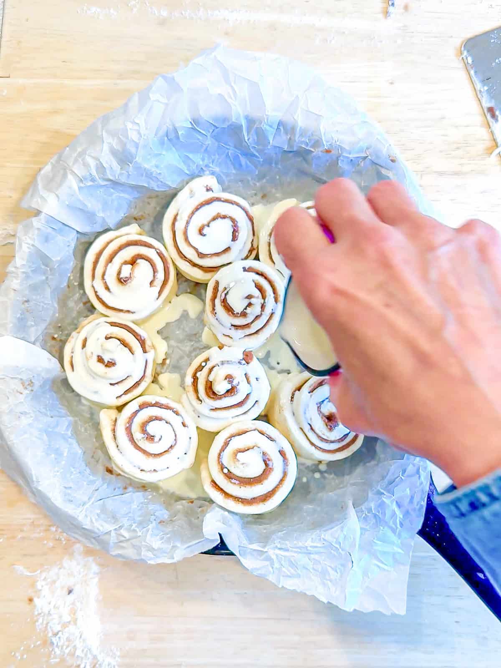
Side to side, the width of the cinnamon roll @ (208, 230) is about 2.1 inches.
